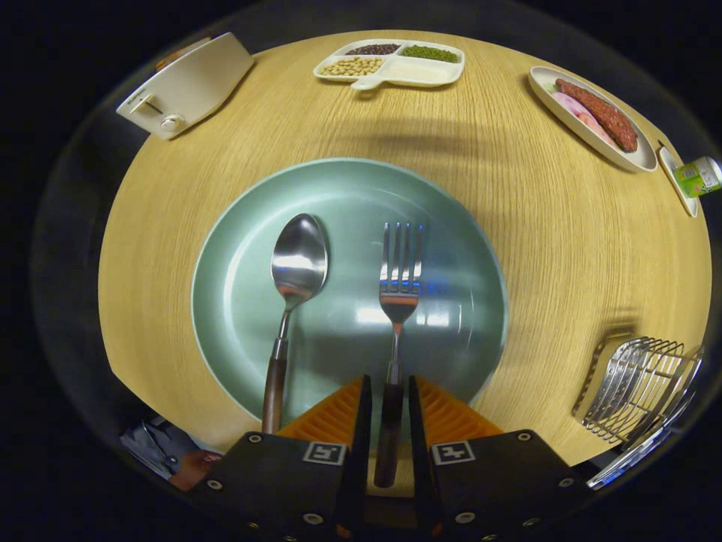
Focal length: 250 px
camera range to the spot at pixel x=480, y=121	16.5 cm
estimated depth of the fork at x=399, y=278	15.2 cm
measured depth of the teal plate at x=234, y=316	17.4 cm
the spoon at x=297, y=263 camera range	16.2 cm
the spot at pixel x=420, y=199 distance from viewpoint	14.2 cm
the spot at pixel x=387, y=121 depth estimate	18.0 cm
